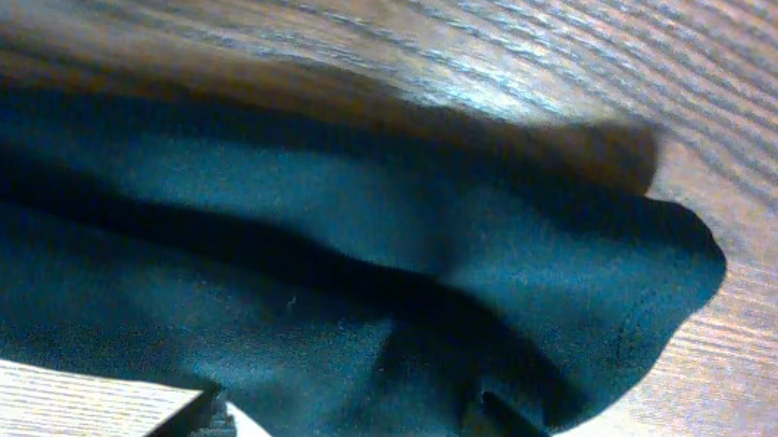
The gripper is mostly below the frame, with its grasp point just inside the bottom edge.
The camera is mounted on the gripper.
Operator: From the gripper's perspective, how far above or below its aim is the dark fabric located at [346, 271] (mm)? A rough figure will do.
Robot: 28 up
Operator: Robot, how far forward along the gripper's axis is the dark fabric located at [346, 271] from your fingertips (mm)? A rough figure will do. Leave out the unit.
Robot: 9
